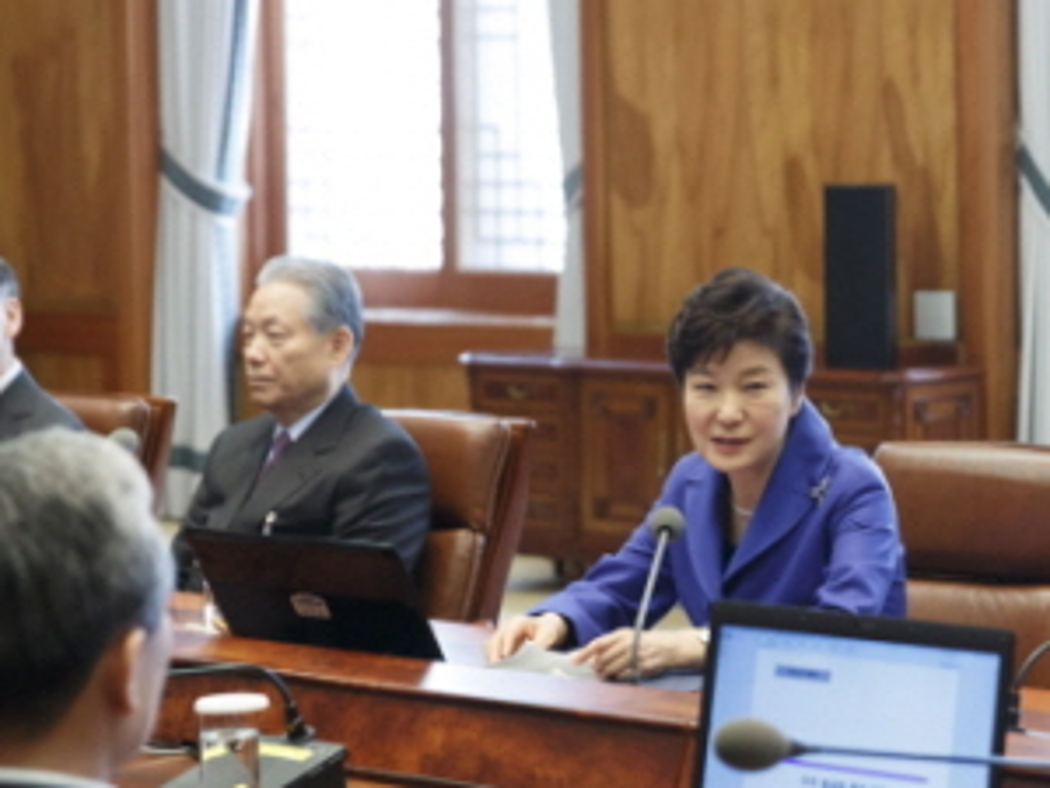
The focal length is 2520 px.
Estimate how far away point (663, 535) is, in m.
3.312
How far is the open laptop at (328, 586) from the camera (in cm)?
340.8
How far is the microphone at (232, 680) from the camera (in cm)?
298.6
